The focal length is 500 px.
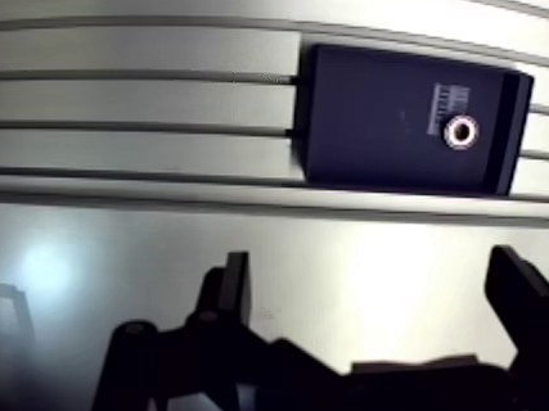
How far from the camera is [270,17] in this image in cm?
41.0

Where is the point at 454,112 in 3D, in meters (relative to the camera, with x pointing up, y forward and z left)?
(0.089, 0.443, -0.171)

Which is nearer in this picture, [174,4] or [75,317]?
[174,4]

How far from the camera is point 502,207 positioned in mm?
497

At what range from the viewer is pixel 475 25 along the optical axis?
0.415m

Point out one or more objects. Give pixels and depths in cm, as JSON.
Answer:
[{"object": "bearing", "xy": [463, 132], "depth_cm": 44.8}, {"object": "tray", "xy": [359, 138], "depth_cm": 45.3}]

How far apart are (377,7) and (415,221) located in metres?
0.217

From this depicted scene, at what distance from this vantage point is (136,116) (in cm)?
44.2

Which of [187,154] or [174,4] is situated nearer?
[174,4]

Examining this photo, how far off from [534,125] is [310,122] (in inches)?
9.50

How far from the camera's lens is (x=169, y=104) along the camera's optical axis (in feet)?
1.443

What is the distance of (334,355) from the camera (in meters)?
0.561

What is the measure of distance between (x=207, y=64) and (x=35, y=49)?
168mm

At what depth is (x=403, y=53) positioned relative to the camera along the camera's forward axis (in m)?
0.412

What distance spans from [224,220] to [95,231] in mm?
133

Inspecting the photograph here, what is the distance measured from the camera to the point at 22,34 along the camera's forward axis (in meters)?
0.402

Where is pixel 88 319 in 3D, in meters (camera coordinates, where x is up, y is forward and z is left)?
(-0.130, 0.525, 0.213)

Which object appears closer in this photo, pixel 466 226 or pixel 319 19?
pixel 319 19
